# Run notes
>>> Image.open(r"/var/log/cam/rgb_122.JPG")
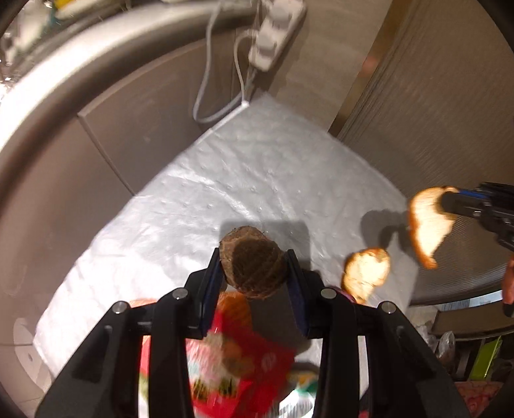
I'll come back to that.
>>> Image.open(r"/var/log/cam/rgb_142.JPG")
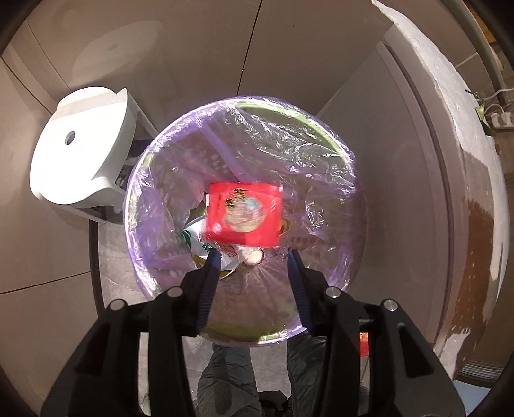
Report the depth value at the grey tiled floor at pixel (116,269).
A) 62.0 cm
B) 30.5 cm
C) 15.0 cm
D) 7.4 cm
A) 62.0 cm
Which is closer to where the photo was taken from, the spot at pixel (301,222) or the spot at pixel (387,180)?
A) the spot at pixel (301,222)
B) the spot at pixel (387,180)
B) the spot at pixel (387,180)
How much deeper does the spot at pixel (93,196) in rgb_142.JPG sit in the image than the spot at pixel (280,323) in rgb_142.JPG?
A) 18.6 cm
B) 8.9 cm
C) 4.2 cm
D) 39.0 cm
B) 8.9 cm
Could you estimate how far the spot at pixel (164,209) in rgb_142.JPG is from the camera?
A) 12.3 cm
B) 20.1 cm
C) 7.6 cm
B) 20.1 cm
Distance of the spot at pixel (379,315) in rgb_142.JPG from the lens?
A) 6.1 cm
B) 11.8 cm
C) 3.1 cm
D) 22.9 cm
A) 6.1 cm
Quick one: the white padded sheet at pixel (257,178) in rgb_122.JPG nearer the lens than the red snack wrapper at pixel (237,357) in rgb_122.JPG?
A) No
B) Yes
A) No
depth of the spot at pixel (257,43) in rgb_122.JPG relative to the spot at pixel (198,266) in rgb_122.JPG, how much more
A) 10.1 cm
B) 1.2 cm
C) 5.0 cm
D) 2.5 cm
A) 10.1 cm
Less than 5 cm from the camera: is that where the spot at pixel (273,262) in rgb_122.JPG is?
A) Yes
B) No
B) No
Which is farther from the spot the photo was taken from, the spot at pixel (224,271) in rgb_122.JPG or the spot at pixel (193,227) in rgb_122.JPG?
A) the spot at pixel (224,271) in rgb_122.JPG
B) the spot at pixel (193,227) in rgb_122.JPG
B) the spot at pixel (193,227) in rgb_122.JPG
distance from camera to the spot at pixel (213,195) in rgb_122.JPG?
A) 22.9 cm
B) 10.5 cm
A) 22.9 cm
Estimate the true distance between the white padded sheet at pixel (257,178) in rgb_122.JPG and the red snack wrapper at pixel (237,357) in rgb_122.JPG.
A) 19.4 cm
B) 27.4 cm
A) 19.4 cm
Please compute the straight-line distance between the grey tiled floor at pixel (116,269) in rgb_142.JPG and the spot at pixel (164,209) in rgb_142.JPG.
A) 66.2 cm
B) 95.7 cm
A) 66.2 cm
